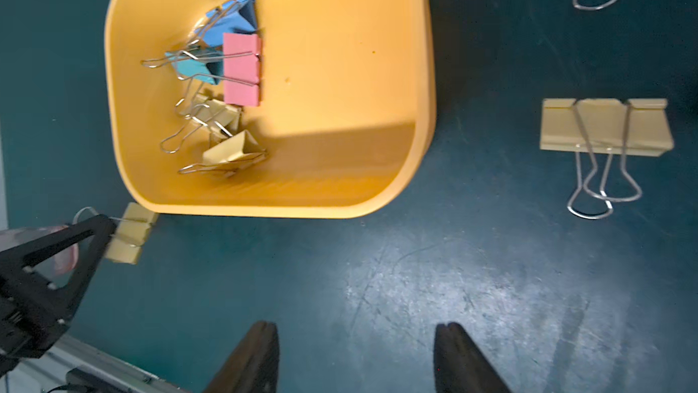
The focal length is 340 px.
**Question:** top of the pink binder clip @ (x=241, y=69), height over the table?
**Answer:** 0.9 inches

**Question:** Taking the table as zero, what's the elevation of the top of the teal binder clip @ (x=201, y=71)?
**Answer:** 1.5 inches

